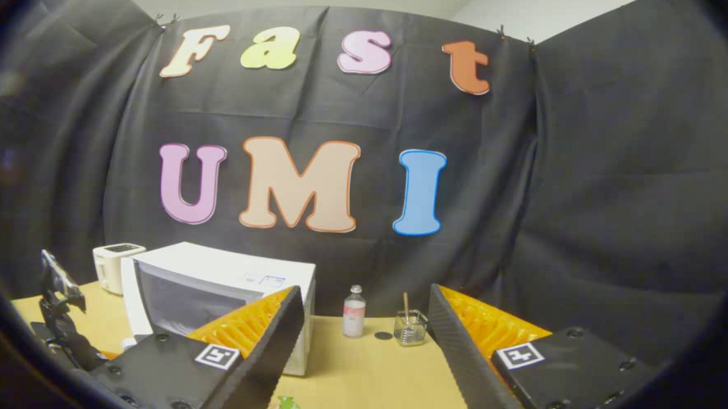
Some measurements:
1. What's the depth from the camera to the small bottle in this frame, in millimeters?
The camera is 684 millimeters from the small bottle.
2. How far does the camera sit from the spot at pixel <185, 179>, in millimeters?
Depth: 727 millimeters.
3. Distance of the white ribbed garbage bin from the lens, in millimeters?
I don't see the white ribbed garbage bin anywhere in the frame.
